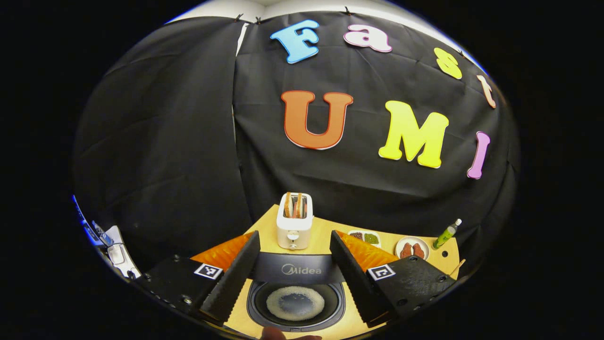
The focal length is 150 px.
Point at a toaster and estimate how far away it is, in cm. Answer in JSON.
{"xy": [294, 226], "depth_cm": 41.0}
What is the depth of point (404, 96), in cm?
43.4
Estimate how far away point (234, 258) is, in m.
0.086
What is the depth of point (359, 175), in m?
0.625
